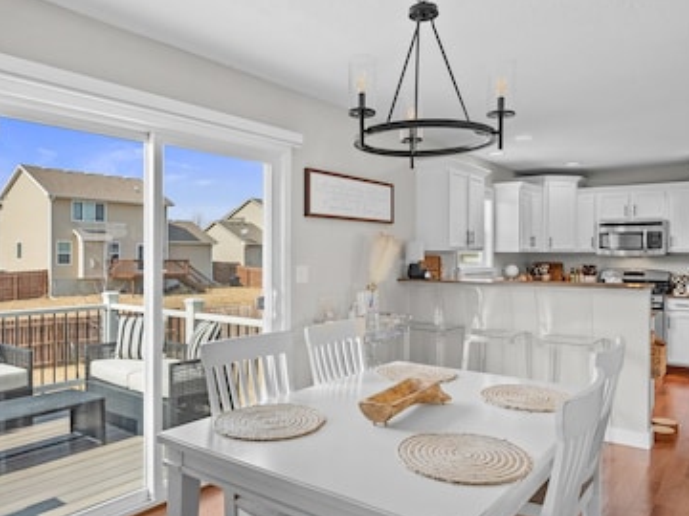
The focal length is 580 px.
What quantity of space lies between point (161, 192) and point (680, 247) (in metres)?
6.01

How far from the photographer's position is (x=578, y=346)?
13.6 ft

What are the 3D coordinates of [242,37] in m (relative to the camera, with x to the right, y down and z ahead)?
(-0.51, -1.10, 2.89)

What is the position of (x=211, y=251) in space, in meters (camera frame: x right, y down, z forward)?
(-0.77, -0.04, 3.32)

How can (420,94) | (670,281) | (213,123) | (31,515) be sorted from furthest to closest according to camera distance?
(670,281) → (420,94) → (213,123) → (31,515)

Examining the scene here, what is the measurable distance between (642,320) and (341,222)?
7.07 feet

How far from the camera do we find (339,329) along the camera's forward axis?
2.95 m

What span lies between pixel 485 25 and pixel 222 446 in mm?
2222

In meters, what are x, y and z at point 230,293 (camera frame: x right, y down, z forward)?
(-0.69, 0.21, 3.46)

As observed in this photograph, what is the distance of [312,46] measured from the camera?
9.92ft

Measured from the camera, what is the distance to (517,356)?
4479 millimetres

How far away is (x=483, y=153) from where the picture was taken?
619cm

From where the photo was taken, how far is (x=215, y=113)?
316 cm

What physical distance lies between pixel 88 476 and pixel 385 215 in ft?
9.30

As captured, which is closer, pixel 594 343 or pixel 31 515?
pixel 31 515

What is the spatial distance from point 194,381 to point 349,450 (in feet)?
5.64

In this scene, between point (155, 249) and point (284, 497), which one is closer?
point (284, 497)

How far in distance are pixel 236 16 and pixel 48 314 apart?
1611mm

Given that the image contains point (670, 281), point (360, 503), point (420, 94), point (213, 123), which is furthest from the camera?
point (670, 281)

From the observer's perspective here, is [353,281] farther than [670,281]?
No

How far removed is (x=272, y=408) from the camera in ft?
7.05

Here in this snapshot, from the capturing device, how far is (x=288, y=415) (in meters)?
2.04

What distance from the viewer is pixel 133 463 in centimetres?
300
